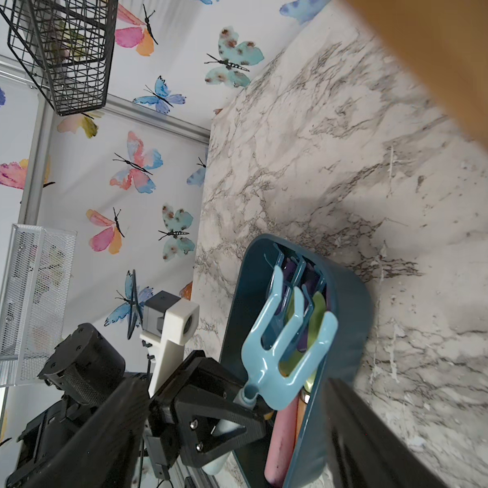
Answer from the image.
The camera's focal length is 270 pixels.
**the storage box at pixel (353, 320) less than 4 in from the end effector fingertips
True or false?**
False

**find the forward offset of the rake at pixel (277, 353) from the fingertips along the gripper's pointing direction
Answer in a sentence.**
The forward distance from the fingertips along the gripper's axis to the rake at pixel (277, 353) is 4.0 in.

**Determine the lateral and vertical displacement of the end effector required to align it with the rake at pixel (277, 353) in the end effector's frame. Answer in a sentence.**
To center the rake at pixel (277, 353) on the tool axis, the gripper moves 1.6 in right and 3.5 in down.

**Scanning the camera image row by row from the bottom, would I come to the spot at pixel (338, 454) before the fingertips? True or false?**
True.

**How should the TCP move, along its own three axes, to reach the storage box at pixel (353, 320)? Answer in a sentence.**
Measured from the fingertips in gripper coordinates, the storage box at pixel (353, 320) lies 4.2 in right, 2.7 in down and 4.6 in forward.

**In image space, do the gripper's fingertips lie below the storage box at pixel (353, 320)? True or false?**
True.

